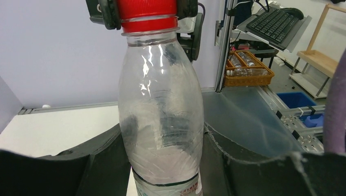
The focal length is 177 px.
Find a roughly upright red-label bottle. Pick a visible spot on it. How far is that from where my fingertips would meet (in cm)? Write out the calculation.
Where the fingertips would meet: at (165, 120), depth ≈ 14.9 cm
Roughly upright red-label bottle: at (161, 123), depth ≈ 9.5 cm
Ahead = object depth − fingertip depth = 9.5 − 14.9 = -5.4 cm
Right of the fingertips ≈ -0.1 cm
Down from the fingertips ≈ -0.5 cm
Total distance = √(ahead² + right² + down²) = √((-5.4)² + (-0.1)² + (-0.5)²) = 5.4 cm
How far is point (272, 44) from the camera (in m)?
0.568
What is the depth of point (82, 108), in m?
0.889
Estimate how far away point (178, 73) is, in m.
0.093
